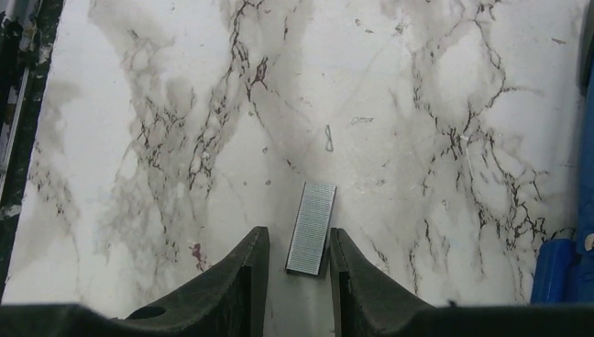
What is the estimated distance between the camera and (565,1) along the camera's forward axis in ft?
0.632

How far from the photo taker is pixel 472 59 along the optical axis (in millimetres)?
182

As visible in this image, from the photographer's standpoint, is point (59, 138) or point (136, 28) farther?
point (136, 28)

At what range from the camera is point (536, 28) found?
0.187 metres

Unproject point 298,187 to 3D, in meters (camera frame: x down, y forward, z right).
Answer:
(0.008, 0.162, 0.001)

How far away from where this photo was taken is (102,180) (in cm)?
16.9

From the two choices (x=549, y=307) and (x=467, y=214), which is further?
(x=467, y=214)

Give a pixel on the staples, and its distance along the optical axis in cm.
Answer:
(311, 228), 15.1 cm

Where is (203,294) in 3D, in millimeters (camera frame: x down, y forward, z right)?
(27, 84, -20)

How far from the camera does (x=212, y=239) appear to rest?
156mm

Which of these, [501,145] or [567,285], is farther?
[501,145]

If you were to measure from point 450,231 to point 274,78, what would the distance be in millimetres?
101

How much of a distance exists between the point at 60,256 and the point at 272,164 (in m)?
0.090

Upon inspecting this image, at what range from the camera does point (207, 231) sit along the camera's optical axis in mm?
157

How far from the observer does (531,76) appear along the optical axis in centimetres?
17.7

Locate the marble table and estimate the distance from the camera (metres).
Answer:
(438, 73), 0.180 metres

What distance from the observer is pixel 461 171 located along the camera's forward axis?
0.526ft

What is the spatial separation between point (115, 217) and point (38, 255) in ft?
0.105

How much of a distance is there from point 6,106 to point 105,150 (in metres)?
0.063
